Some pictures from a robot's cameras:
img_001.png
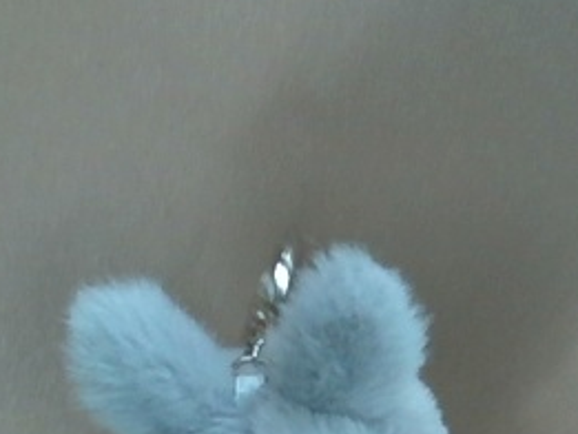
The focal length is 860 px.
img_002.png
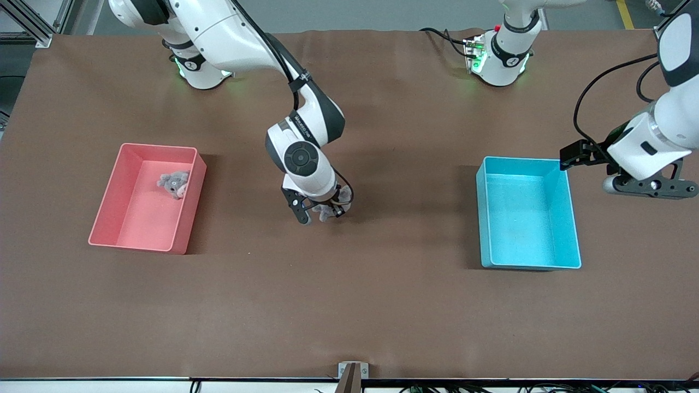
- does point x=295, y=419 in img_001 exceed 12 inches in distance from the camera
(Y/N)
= N
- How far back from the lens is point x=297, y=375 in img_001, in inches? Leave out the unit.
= 5.3
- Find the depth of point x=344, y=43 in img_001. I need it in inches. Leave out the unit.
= 7.7
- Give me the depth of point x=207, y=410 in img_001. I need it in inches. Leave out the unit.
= 5.4
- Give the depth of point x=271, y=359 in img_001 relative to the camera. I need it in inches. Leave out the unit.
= 5.6
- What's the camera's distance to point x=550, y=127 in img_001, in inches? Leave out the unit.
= 7.8
